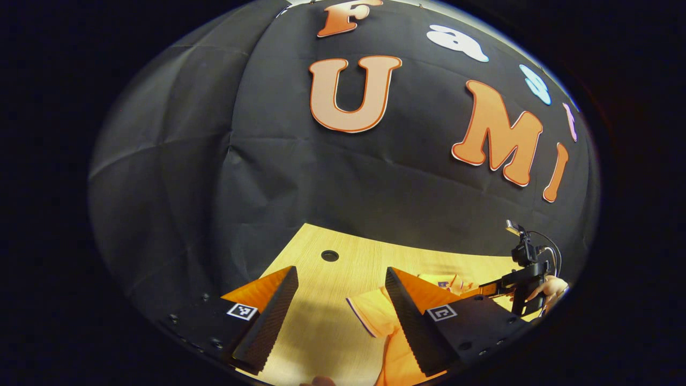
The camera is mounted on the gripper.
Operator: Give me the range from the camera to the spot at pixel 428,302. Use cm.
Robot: Roughly 7.8 cm from the viewpoint.
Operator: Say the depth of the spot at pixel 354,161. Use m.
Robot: Looks like 0.519 m.
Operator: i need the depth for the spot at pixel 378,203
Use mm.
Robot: That's 561 mm.
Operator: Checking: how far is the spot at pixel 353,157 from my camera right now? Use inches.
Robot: Looks like 20.3 in.
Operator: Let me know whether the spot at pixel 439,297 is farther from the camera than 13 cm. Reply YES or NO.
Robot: NO.
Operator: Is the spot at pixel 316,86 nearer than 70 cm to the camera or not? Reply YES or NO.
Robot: YES.
